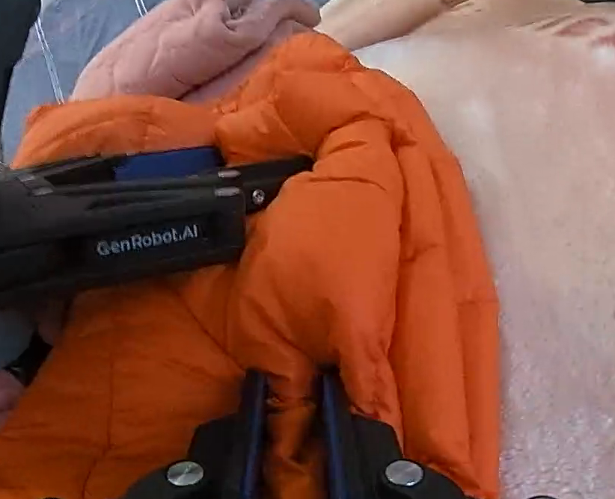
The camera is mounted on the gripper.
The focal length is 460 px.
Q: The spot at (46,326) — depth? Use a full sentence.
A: The camera sees the spot at (46,326) at a depth of 14.7 centimetres.
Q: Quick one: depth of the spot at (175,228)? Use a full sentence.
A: In this image, the depth of the spot at (175,228) is roughly 11.9 centimetres.
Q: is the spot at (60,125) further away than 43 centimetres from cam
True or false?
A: false
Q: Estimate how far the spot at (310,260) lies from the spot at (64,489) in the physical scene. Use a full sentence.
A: Measured in 3D, the distance from the spot at (64,489) to the spot at (310,260) is 8.8 centimetres.
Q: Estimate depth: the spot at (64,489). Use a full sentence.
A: From the viewpoint of this photo, the spot at (64,489) is 9.1 centimetres away.
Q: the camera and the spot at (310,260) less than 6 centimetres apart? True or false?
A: false
